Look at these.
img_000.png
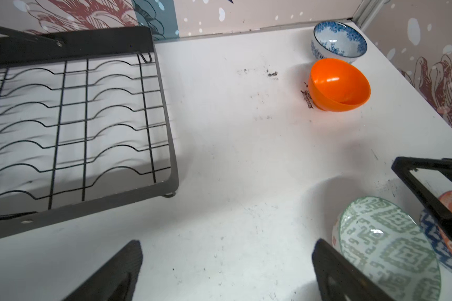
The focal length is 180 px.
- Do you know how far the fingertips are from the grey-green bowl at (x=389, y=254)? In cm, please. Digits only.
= 27.8
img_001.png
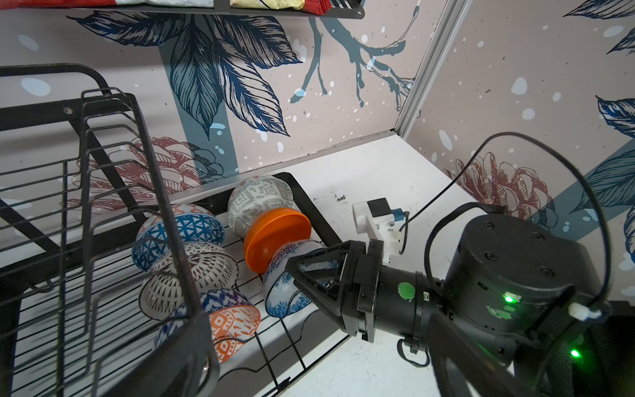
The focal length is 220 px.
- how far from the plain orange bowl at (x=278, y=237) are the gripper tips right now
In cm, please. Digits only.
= 27.2
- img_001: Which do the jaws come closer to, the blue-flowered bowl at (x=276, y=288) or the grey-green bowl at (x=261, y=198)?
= blue-flowered bowl
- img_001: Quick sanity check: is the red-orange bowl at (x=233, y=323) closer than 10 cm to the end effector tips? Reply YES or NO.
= NO
